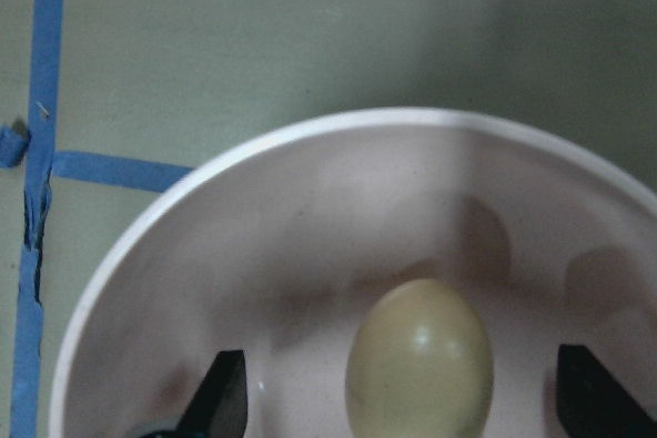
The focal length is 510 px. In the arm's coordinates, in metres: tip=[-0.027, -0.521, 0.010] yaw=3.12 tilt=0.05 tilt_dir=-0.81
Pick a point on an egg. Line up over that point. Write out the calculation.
Egg: at (418, 363)
Spot straight below the gripper: (398, 362)
Error right in the picture ≈ 0.005 m
Error up in the picture ≈ 0.008 m
Picture right, in the arm's axes = (cos(yaw), sin(yaw)) = (cos(3.12), sin(3.12)) = (-1.000, 0.022)
Picture up, in the arm's axes = (-sin(yaw), cos(yaw)) = (-0.022, -1.000)
Move = error right × picture right + error up × picture up = 0.005 × (-1.000, 0.022) + 0.008 × (-0.022, -1.000) = (-0.005, -0.008) m
Target = tip + move = (-0.027, -0.521) + (-0.005, -0.008) = (-0.032, -0.529) m
Length of the move = √((-0.005)² + (-0.008)²) = 0.009 m
Lined up before the move (within 0.02 m)? 0.009 < 0.02, so yes
